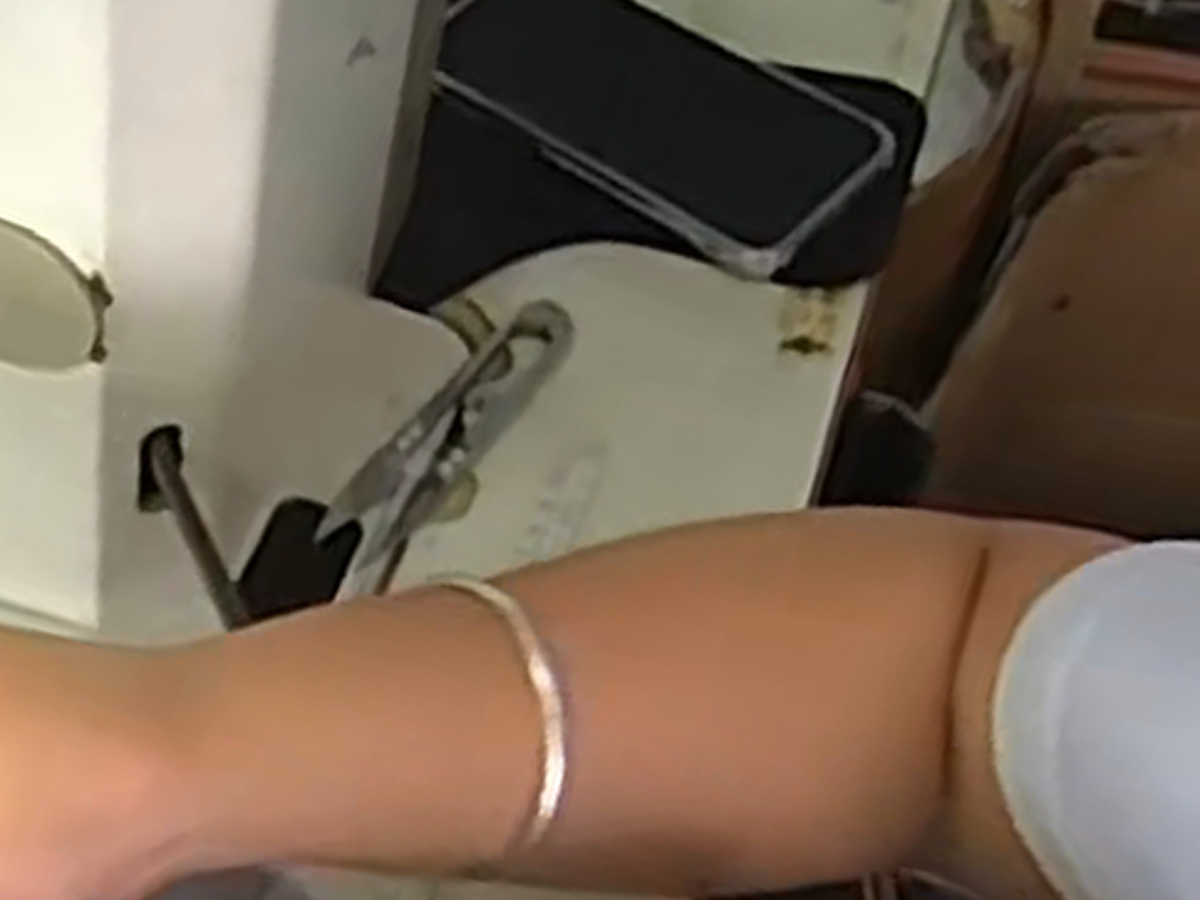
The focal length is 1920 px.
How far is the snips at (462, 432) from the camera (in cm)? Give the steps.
Endpoints: (557, 305), (332, 596)
Physical size ≈ 11.4 cm
Size in the image = √((557 - 332)² + (596 - 305)²) = 368 px
Depth = focal length · physical size / size in the image = 1920 · 11.4 / 368 = 59.5 cm
